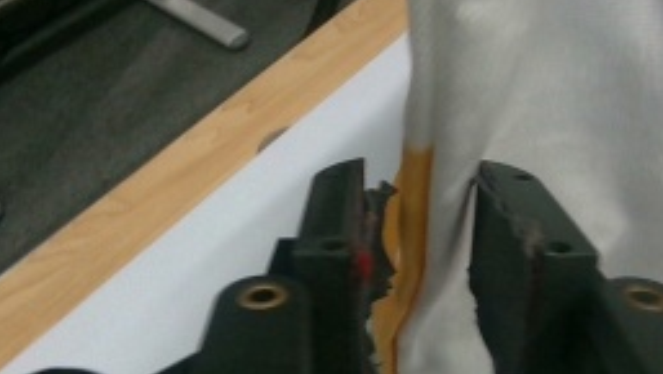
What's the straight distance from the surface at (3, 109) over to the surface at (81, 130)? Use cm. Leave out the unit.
28.1
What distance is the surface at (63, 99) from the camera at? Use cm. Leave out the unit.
152.4
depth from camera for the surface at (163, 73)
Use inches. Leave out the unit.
60.0
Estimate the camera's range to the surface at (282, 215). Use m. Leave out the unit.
0.361
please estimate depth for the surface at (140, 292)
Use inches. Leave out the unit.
13.4
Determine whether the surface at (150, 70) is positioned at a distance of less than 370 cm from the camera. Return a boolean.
true
